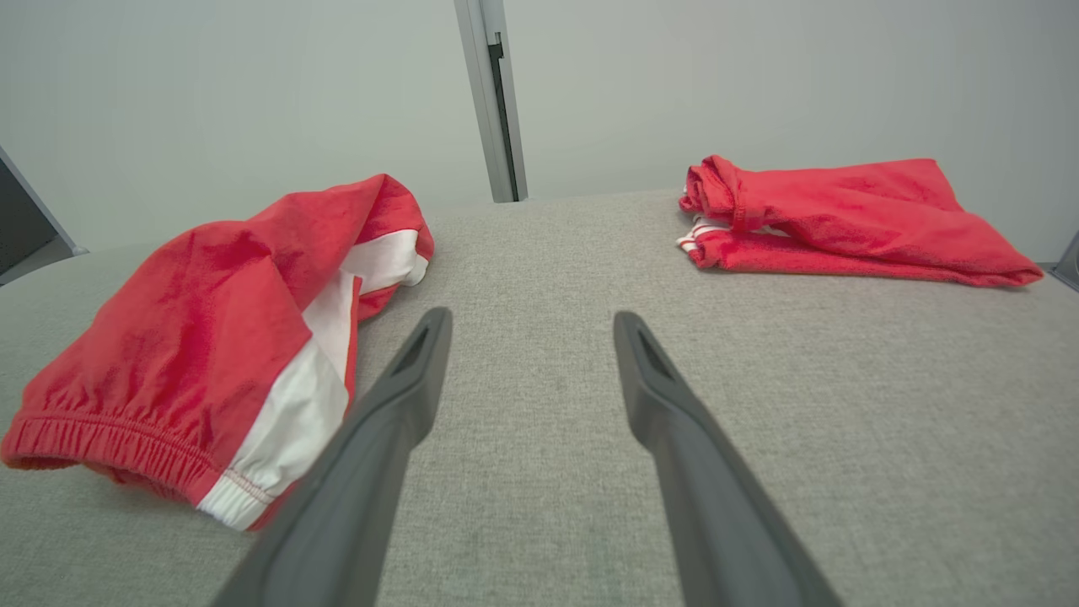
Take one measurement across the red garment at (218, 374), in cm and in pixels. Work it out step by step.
Actual size ~ 21.6 cm
Opposite edges: (118, 481), (399, 184)
Size in pixels = sqrt((399 - 118)**2 + (481 - 184)**2) = 409 px
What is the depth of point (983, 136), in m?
0.591
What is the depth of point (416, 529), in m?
0.164
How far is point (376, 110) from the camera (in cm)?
65.3
